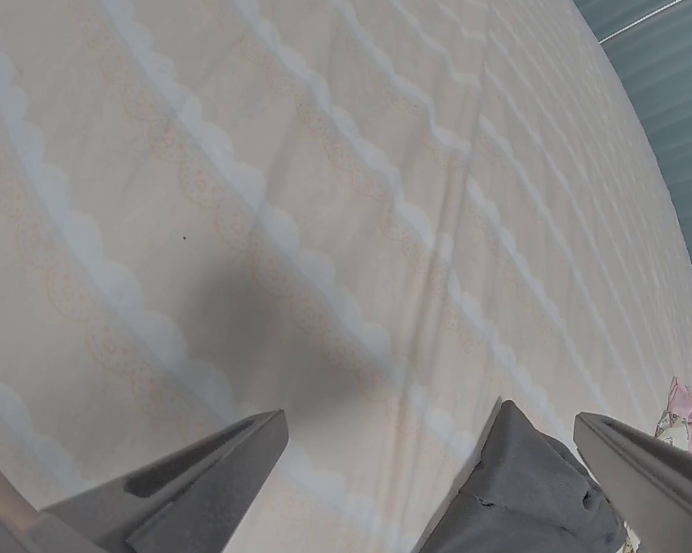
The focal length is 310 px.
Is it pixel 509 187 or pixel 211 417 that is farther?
pixel 509 187

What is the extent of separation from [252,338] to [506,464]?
17.6 cm

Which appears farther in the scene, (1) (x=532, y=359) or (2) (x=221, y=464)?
(1) (x=532, y=359)

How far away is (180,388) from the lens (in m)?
0.129

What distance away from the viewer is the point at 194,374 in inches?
5.21

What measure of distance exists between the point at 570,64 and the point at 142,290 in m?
0.705

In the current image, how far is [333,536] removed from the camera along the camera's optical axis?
141 mm

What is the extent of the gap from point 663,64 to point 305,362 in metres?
1.612

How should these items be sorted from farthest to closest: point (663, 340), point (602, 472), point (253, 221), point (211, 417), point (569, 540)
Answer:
point (663, 340)
point (569, 540)
point (253, 221)
point (211, 417)
point (602, 472)

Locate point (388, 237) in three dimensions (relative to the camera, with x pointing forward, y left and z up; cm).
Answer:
(18.5, -2.5, 2.3)

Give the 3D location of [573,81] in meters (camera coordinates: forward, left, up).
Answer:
(0.404, -0.389, 0.359)

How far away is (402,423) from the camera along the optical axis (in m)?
0.170

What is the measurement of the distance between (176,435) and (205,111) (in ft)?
0.499

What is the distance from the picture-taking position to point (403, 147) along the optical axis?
0.201 meters

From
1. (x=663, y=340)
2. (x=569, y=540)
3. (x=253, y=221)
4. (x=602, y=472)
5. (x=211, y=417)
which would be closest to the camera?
(x=602, y=472)

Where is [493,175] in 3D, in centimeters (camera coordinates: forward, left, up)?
(23.9, -12.2, 8.7)

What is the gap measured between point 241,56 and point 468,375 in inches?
9.71

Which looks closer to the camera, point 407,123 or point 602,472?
point 602,472

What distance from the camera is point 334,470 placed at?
0.491 feet

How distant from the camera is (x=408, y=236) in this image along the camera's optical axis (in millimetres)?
192

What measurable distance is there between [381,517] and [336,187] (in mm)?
190

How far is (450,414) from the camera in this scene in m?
0.184

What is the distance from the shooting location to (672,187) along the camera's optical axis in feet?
3.051
